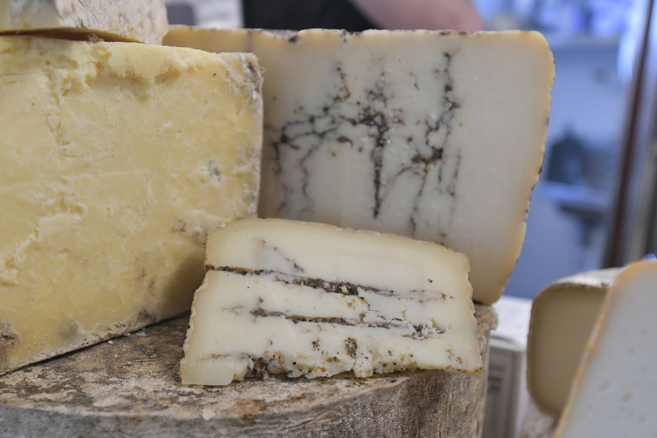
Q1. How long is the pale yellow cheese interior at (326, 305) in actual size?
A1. Around 4.6 inches

